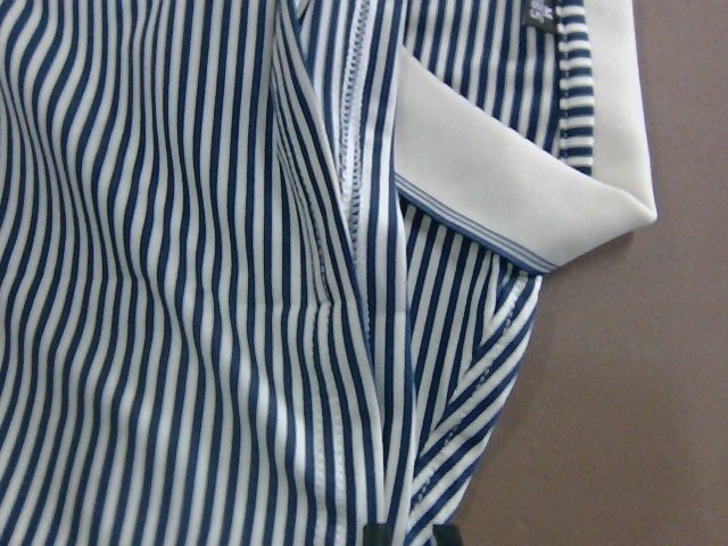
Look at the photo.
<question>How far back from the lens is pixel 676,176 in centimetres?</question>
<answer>Approximately 18.3 centimetres.</answer>
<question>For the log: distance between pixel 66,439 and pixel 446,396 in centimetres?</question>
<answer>Approximately 12.5 centimetres.</answer>
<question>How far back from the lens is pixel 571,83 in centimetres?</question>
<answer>Approximately 18.2 centimetres.</answer>
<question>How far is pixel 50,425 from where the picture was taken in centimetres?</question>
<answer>Approximately 17.2 centimetres.</answer>
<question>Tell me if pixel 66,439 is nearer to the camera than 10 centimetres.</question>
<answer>No.</answer>
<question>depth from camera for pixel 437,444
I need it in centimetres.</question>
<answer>Approximately 17.4 centimetres.</answer>
